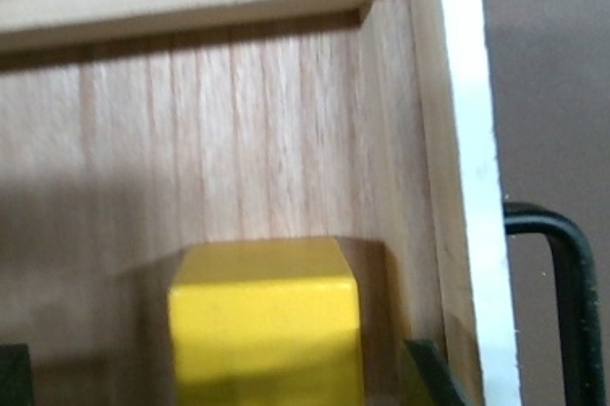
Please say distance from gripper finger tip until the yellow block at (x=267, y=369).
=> 17mm.
